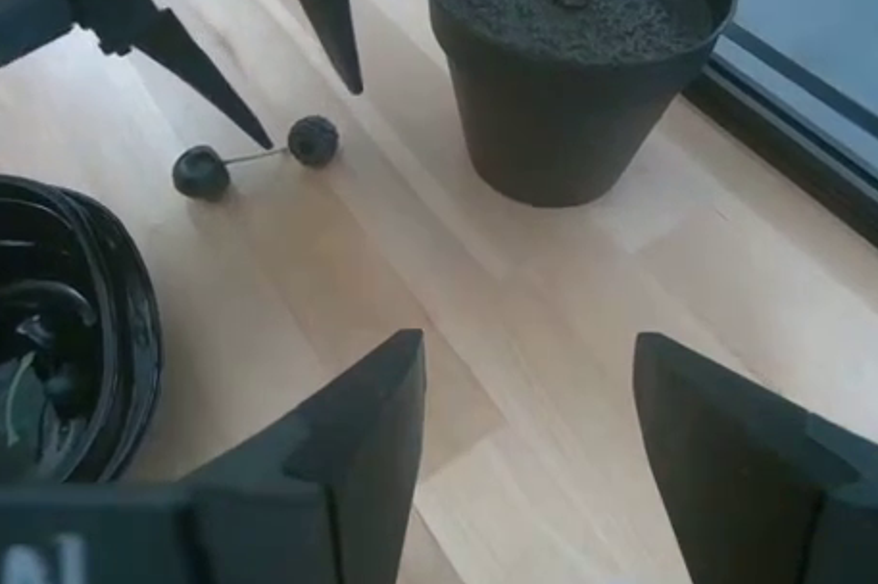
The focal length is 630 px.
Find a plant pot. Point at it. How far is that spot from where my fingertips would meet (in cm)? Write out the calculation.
Where the fingertips would meet: pixel (532, 383), depth ≈ 10.9 cm
Plant pot: pixel (558, 114), depth ≈ 23.8 cm
Forward = object depth − fingertip depth = 23.8 − 10.9 = 12.9 cm
Right of the fingertips ≈ 2.2 cm
Down from the fingertips ≈ -8.0 cm
Distance = √(forward² + right² + down²) = √(12.9² + 2.2² + (-8.0)²) = 15.3 cm
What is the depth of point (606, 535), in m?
0.221
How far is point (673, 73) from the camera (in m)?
0.223
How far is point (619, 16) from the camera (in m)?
0.254
